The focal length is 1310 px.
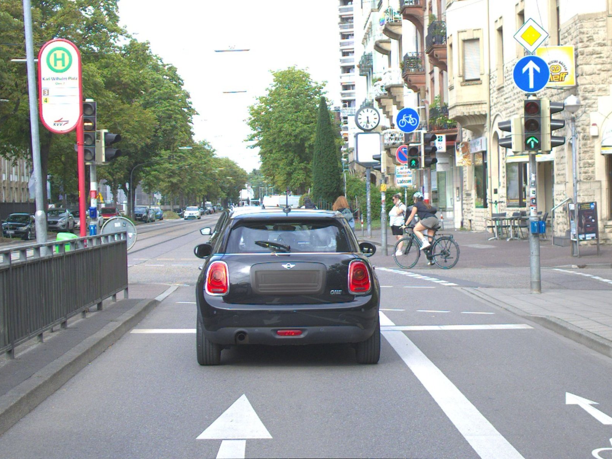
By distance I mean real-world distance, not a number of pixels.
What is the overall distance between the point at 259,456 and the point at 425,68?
198 ft

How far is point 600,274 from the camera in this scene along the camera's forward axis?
80.1 feet

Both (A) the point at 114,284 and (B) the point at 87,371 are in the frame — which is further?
(A) the point at 114,284

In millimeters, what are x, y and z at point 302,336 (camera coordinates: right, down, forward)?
(-28, 888, 11016)

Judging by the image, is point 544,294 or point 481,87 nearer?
point 544,294

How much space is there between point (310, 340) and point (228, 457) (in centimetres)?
355

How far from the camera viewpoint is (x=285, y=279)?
37.3ft

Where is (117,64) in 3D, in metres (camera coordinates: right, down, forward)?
(-11.14, -9.67, 77.39)

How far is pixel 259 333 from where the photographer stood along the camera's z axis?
11236 millimetres

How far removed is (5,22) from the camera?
58119mm

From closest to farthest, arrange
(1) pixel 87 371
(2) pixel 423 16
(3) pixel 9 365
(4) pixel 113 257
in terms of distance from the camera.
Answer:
(3) pixel 9 365
(1) pixel 87 371
(4) pixel 113 257
(2) pixel 423 16

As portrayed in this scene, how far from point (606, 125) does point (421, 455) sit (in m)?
26.5

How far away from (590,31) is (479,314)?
17.8 meters

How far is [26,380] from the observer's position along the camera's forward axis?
32.8 feet

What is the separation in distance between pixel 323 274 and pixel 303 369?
914 mm

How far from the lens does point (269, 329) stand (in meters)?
11.2

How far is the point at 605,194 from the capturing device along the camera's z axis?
3310 cm

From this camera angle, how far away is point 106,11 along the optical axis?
78.6 meters

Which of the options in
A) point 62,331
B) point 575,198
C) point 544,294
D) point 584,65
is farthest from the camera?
point 575,198

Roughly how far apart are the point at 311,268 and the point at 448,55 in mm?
47404

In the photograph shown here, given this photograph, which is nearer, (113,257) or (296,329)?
(296,329)

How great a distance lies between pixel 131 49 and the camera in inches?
3052

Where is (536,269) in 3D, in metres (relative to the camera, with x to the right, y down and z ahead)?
(4.67, 0.80, 26.48)
